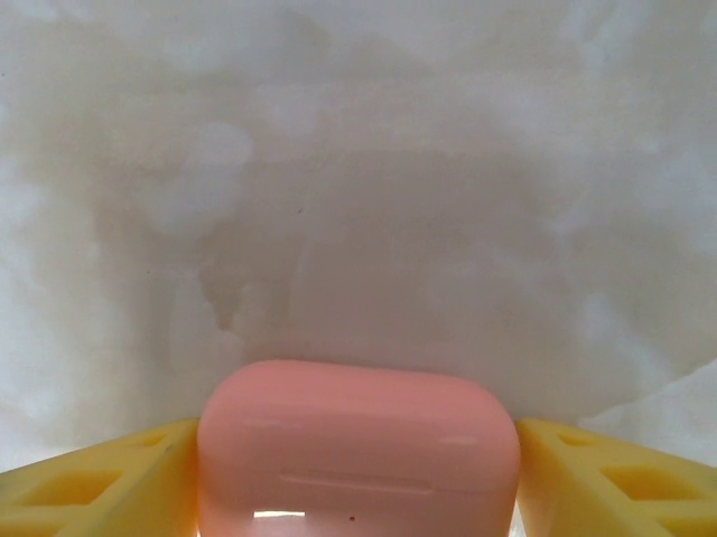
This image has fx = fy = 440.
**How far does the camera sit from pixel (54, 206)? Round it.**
It's 9 centimetres away.

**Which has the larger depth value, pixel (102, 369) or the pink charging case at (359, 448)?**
Pixel (102, 369), it's more distant.

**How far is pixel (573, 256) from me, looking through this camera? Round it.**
9 centimetres or so.

